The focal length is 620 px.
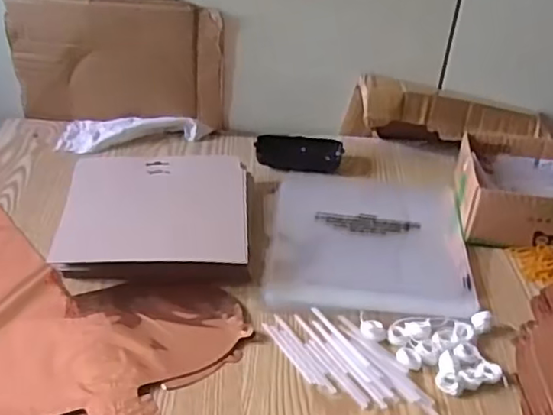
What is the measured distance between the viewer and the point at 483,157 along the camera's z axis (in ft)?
2.492

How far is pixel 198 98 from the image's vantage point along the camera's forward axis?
851 millimetres

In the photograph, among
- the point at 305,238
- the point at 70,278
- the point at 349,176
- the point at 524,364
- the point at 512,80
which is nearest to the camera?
the point at 524,364

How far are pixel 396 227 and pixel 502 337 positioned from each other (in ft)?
0.562

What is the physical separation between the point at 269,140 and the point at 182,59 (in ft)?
0.513

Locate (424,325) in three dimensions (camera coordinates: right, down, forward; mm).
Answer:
(134, 110, 573)

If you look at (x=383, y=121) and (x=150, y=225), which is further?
(x=383, y=121)

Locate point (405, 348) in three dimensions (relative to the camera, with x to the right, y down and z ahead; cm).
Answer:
(11.4, 12.7, 55.6)

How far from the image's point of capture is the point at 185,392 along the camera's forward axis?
1.684ft

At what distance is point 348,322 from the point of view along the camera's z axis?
58.1cm

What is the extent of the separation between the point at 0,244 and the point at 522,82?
28.68 inches

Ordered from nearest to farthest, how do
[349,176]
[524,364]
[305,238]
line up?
[524,364] < [305,238] < [349,176]

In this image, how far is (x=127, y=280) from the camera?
24.44 inches

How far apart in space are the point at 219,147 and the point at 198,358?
36.8 centimetres

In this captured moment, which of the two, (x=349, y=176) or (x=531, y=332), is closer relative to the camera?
(x=531, y=332)

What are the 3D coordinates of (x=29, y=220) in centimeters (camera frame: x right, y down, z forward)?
(-28.9, 1.5, 69.5)

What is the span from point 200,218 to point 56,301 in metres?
0.174

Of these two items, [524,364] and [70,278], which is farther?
[70,278]

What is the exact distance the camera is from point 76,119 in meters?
0.870

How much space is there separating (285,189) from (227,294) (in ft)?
0.615

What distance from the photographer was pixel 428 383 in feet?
1.748

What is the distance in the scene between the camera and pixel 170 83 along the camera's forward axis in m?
0.831

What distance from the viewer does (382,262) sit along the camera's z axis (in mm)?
653
